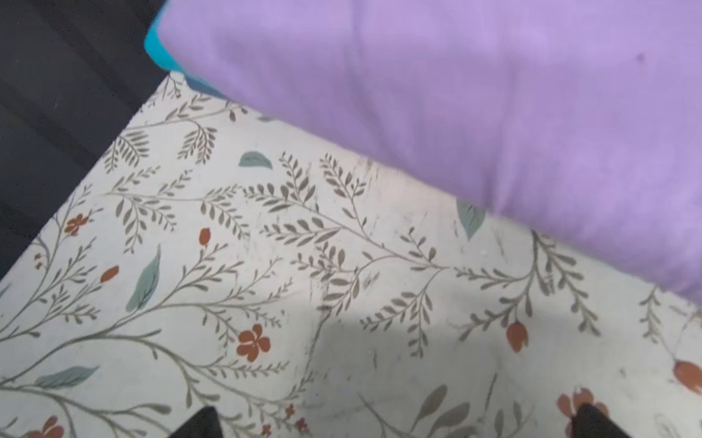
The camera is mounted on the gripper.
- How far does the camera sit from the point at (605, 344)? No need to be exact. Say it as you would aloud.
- One hundred seventeen millimetres
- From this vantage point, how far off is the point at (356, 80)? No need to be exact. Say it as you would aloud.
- Ninety-three millimetres
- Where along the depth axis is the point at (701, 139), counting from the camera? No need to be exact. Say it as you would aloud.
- Seventy-five millimetres
